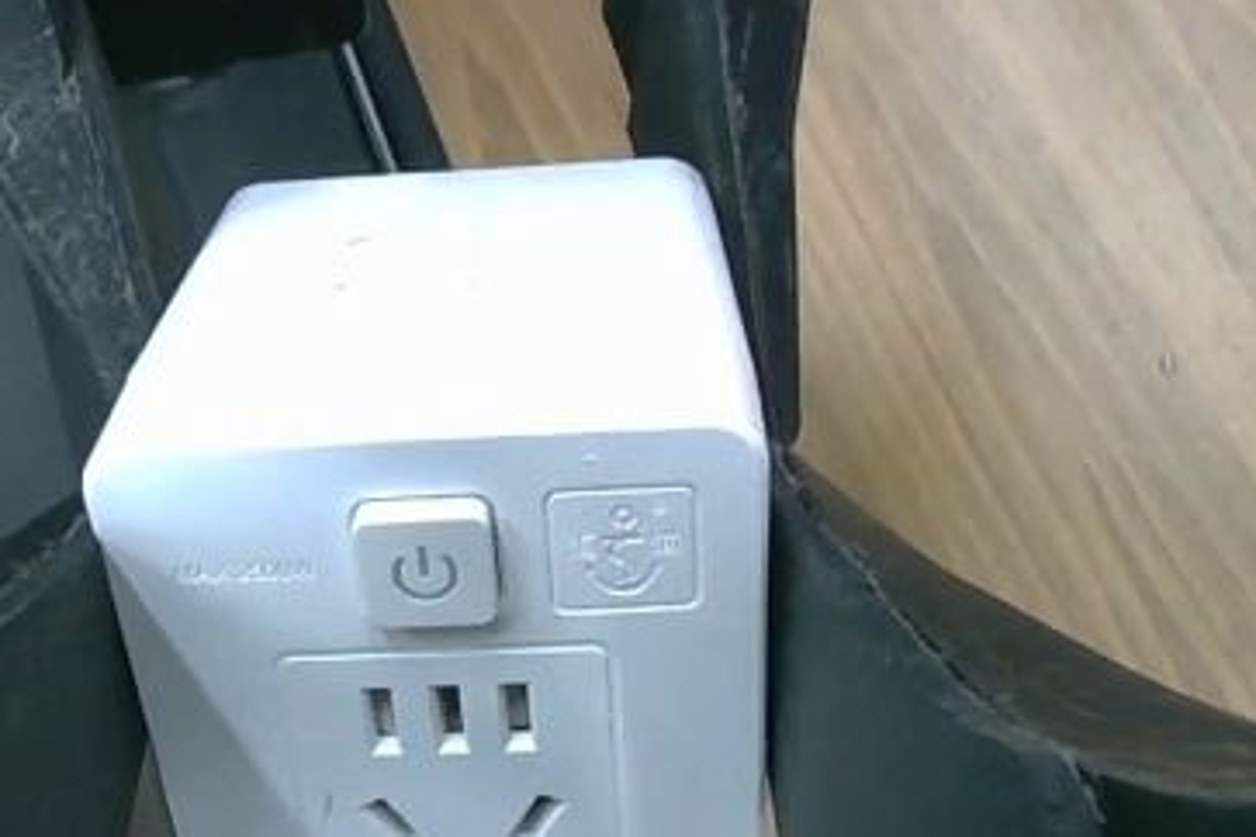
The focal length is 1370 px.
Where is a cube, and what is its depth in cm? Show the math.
Location: (448, 506)
Edge pixels: (108, 553), (764, 528)
Size in pixels = sqrt((764 - 108)**2 + (553 - 528)**2) = 656 px
True size ~ 5.7 cm
Depth = focal length * true size / size in pixels = 1370 * 5.7 / 656 = 11.9 cm
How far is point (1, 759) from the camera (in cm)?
9.7
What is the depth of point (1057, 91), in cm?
32.2
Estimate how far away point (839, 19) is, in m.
0.35
